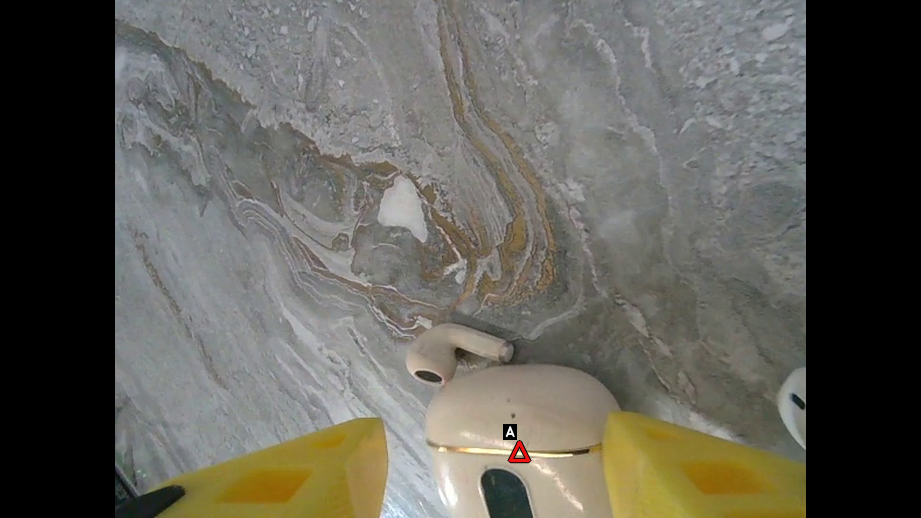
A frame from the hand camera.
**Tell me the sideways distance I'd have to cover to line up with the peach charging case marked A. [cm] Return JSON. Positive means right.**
{"right_cm": 0.6}

